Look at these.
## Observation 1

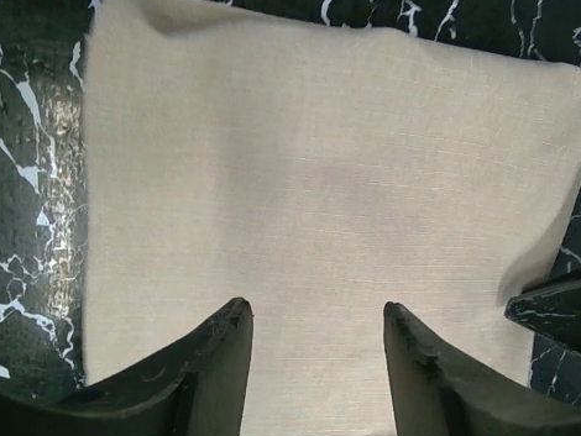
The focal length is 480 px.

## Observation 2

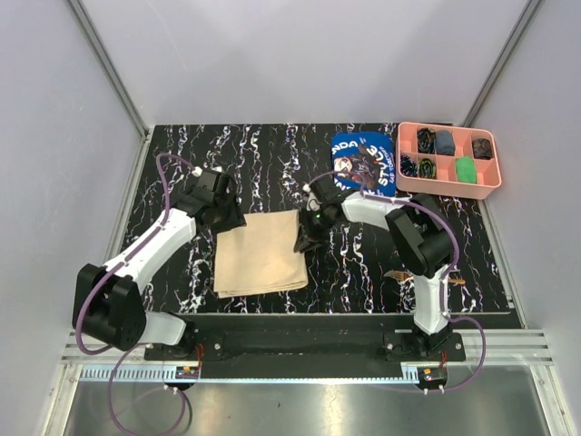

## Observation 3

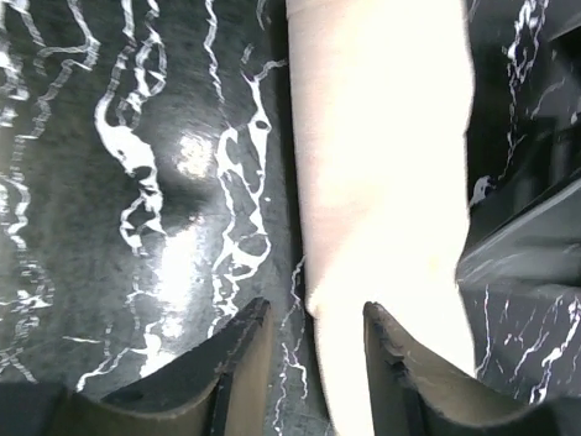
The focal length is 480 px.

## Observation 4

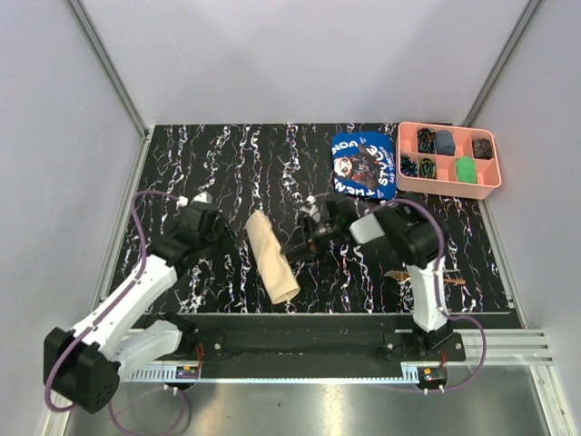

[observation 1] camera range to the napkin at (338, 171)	24 cm
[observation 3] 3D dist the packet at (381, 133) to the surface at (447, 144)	3 cm
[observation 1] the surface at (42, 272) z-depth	23 cm
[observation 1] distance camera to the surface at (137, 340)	25 cm
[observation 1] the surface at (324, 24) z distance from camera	22 cm
